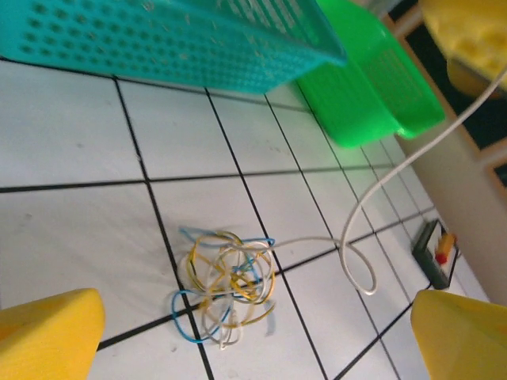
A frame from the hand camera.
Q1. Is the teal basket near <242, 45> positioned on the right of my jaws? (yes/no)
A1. no

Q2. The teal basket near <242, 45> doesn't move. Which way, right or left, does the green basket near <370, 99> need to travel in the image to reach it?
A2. left

